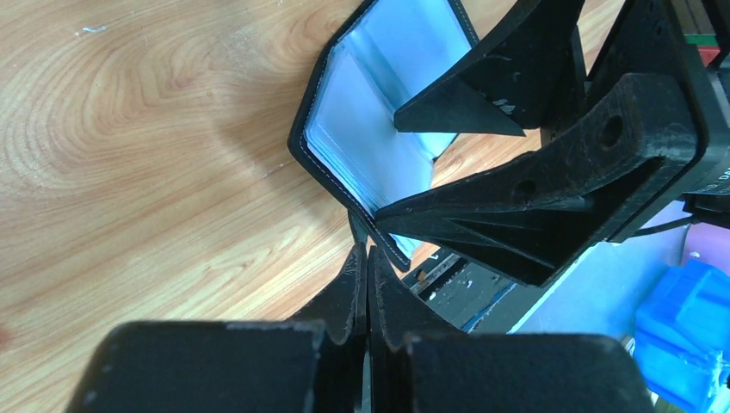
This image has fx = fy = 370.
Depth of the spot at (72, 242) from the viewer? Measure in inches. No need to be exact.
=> That's 6 in.
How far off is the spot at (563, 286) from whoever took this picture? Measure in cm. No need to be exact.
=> Somewhere near 43 cm.
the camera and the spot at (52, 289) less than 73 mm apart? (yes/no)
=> No
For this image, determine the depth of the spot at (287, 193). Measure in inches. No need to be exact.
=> The spot at (287, 193) sits about 8 in away.
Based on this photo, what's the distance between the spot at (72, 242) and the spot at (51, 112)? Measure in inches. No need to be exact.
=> Just about 2 in.
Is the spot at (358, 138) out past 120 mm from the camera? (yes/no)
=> Yes
